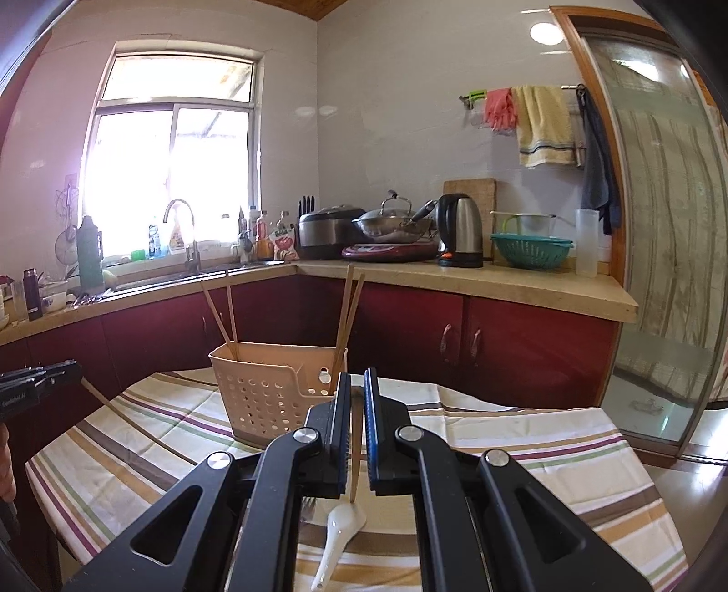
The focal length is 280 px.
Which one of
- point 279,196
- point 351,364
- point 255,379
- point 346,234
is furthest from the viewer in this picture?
point 279,196

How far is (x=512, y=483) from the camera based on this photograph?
2.12 inches

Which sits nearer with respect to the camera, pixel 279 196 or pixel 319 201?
pixel 279 196

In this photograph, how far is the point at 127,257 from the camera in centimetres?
106.3

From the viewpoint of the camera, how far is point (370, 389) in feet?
0.357

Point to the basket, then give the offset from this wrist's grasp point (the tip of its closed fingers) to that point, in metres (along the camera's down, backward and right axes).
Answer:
(269, 396), offset (0.070, -0.200, -0.110)

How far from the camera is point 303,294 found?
3.698ft

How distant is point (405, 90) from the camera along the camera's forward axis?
3.704 feet

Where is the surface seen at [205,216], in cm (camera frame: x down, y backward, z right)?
(-55.3, -138.4, -87.1)

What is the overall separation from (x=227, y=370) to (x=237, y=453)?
0.131 m

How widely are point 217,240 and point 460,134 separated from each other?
1.414 meters

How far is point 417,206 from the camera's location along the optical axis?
1290 millimetres

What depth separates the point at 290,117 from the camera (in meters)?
1.524

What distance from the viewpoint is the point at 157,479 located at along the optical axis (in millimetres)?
263

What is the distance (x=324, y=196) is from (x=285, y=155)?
1.294 ft

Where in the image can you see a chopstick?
(356,449)

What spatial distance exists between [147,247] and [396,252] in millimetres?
1252

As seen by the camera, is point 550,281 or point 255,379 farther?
point 550,281

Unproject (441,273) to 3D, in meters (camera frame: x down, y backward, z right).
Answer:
(-0.102, -0.704, 0.226)
